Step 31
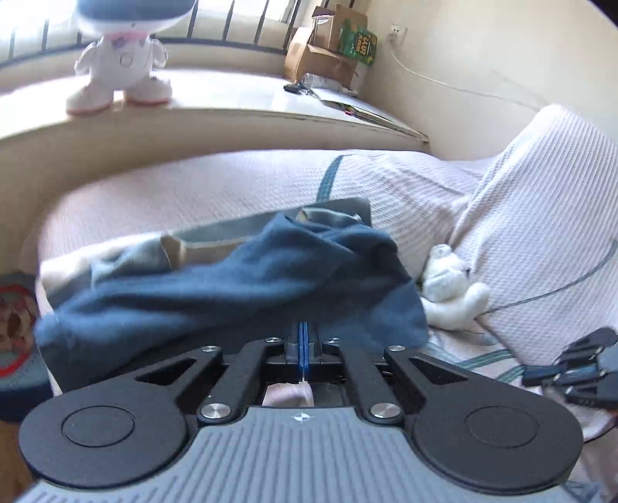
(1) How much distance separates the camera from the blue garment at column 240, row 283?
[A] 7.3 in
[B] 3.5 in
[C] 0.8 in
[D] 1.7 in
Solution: A
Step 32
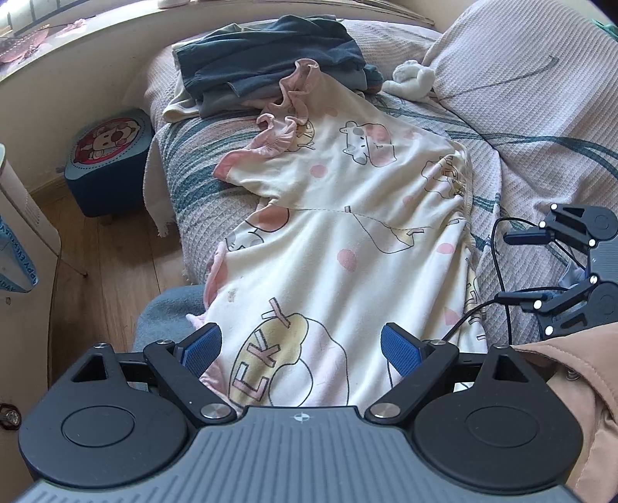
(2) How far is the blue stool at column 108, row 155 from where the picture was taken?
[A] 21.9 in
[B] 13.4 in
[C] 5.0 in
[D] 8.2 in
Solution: A
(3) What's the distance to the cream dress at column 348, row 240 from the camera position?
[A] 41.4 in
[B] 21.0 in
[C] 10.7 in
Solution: C
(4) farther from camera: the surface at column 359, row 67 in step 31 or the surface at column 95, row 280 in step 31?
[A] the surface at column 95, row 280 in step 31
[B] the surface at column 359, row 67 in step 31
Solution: B
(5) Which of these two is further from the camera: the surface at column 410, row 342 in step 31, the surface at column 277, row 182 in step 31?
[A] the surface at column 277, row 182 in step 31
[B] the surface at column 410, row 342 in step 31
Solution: A
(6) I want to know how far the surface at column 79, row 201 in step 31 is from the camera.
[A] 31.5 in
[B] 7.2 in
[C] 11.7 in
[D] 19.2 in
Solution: C
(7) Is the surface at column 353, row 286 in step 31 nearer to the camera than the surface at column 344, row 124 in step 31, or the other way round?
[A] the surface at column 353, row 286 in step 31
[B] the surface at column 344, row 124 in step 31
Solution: A
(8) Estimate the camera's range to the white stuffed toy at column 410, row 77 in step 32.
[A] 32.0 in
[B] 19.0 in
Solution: B
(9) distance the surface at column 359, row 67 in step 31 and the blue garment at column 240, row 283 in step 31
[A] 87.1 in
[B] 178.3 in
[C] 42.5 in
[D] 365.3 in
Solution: C
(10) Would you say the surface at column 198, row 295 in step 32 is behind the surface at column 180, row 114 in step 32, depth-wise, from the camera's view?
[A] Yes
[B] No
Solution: B
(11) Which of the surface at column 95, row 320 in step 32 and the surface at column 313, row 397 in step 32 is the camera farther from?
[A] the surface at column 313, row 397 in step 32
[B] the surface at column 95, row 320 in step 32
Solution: B
